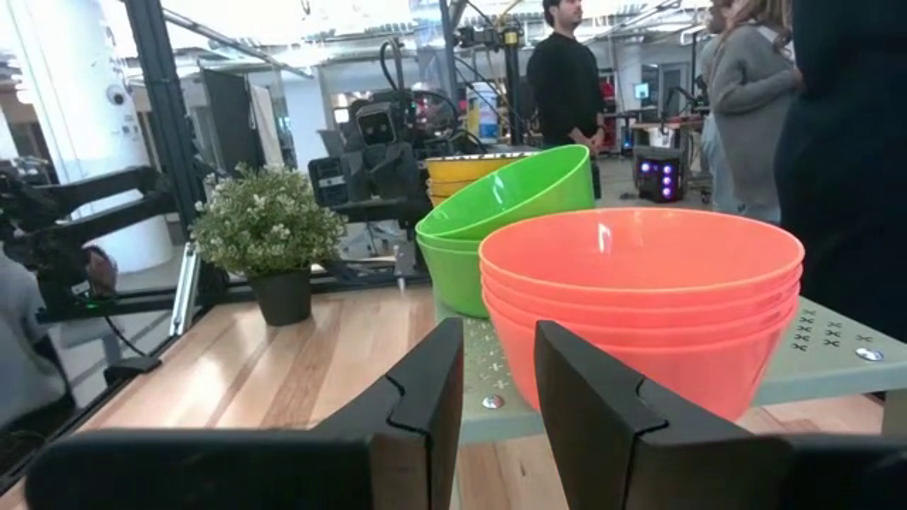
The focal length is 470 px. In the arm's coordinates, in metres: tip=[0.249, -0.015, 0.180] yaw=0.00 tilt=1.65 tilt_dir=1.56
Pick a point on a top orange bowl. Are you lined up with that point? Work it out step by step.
Top orange bowl: at (612, 257)
Going straight down, the gripper lands: below the picture
Error right in the picture ≈ 0.069 m
Error up in the picture ≈ 0.129 m
Picture right, in the arm's axes = (cos(yaw), sin(yaw)) = (cos(0.00), sin(0.00)) = (1.000, 0.000)
Picture up, in the arm's axes = (-sin(yaw), cos(yaw)) = (0.000, 1.000)
Move = error right × picture right + error up × picture up = 0.069 × (1.000, 0.000) + 0.129 × (0.000, 1.000) = (0.069, 0.129) m
Target = tip + move = (0.249, -0.015) + (0.069, 0.129) = (0.318, 0.114) m
Length of the move = √(0.069² + 0.129²) = 0.146 m
Lined up (within 0.02 m)? 0.146 ≥ 0.02, so no
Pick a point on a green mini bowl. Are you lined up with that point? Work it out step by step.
Green mini bowl: at (556, 193)
Going straight down, the gripper lands: below the picture
Error right in the picture ≈ 0.046 m
Error up in the picture ≈ 0.151 m
Picture right, in the arm's axes = (cos(yaw), sin(yaw)) = (cos(0.00), sin(0.00)) = (1.000, 0.000)
Picture up, in the arm's axes = (-sin(yaw), cos(yaw)) = (0.000, 1.000)
Move = error right × picture right + error up × picture up = 0.046 × (1.000, 0.000) + 0.151 × (0.000, 1.000) = (0.046, 0.151) m
Target = tip + move = (0.249, -0.015) + (0.046, 0.151) = (0.295, 0.136) m
Length of the move = √(0.046² + 0.151²) = 0.158 m
Lined up (within 0.02 m)? 0.158 ≥ 0.02, so no
